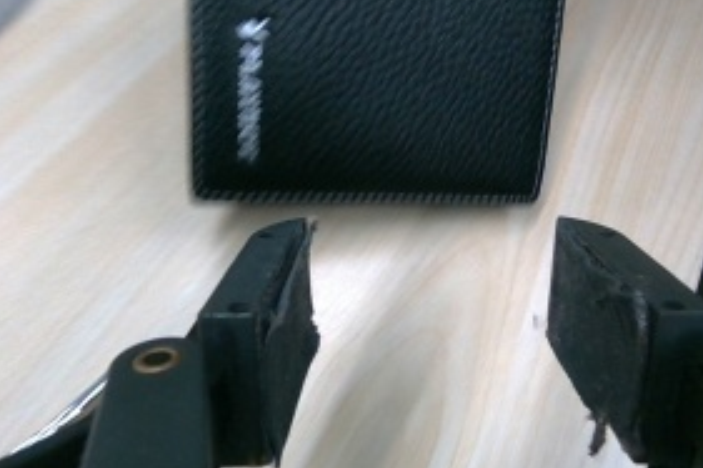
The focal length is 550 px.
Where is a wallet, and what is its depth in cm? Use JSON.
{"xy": [376, 26], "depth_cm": 14.4}
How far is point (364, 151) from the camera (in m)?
0.150
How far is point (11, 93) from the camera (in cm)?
17.7
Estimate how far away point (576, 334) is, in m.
0.092
